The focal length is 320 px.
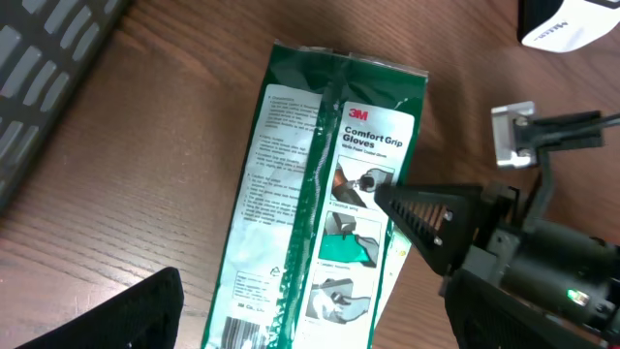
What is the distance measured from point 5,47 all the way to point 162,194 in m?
0.141

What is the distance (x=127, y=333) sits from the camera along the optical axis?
7.2cm

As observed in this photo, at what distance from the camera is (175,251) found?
0.835 ft

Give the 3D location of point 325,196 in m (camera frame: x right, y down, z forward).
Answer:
(0.010, 0.017, 0.262)

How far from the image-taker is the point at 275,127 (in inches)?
10.74

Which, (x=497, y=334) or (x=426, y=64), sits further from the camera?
(x=426, y=64)

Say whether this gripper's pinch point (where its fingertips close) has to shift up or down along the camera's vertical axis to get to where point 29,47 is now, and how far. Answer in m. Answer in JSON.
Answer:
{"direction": "up", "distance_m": 0.092}

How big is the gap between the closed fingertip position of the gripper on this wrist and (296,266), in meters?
0.165

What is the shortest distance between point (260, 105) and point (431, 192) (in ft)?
0.524

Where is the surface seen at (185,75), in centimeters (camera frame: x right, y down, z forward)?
(-10.6, -8.3, 26.0)

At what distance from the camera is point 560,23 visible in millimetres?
337

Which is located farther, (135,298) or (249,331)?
(249,331)

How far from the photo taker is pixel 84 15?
17.4cm

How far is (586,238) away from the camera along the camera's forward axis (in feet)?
0.636

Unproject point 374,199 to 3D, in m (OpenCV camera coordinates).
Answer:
(0.052, 0.020, 0.265)

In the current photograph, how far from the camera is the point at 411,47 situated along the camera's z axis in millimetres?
328

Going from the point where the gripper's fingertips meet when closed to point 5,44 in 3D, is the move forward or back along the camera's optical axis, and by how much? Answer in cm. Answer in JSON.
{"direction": "forward", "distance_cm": 3.4}

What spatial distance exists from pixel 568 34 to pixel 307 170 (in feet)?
1.133

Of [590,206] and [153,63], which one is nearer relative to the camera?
[153,63]

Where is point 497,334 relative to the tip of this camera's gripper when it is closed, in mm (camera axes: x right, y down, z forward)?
(43, 3, -24)

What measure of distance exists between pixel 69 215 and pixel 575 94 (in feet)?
1.862

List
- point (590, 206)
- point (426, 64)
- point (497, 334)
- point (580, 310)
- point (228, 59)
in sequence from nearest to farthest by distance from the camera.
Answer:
point (497, 334), point (580, 310), point (228, 59), point (426, 64), point (590, 206)

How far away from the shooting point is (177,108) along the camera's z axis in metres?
0.258

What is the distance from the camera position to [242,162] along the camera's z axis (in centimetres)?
27.2

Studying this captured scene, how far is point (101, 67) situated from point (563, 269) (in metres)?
0.347

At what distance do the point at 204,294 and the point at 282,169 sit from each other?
0.122 metres

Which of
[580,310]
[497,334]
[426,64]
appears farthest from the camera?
[426,64]
